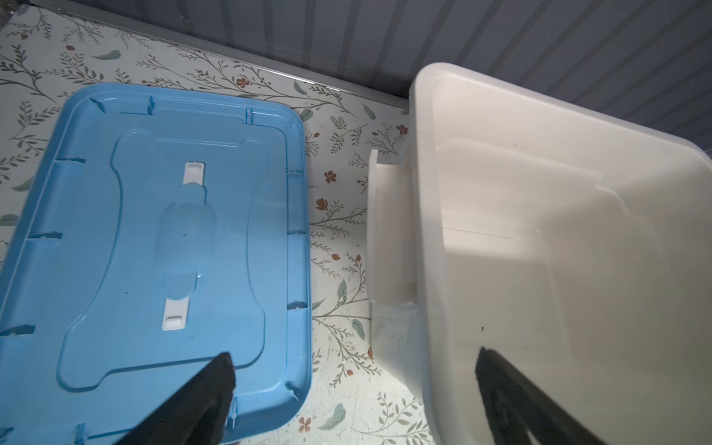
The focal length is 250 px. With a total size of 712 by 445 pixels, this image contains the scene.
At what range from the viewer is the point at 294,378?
239 mm

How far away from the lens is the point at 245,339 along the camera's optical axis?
0.783 ft

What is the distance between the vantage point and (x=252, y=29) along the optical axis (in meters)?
0.360

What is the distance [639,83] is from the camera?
39.2 cm

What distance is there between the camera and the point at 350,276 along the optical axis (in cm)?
29.1

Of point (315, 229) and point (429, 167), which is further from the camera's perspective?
point (315, 229)

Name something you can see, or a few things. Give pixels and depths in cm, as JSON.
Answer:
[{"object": "blue lid", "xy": [154, 231], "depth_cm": 25.0}]

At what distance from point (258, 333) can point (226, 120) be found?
0.787ft

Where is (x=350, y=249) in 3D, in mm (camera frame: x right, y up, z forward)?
(-6, -30, 303)

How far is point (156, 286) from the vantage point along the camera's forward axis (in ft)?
0.769

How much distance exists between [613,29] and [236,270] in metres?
0.548

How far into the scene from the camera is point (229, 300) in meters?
0.246

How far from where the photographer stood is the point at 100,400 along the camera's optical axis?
200mm

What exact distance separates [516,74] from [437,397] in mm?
460

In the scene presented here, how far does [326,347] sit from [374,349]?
5.0 cm

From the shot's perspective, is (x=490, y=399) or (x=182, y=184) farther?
(x=182, y=184)

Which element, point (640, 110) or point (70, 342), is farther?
point (640, 110)

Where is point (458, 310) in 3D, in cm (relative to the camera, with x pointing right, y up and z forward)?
(12.7, -10.2, 31.1)
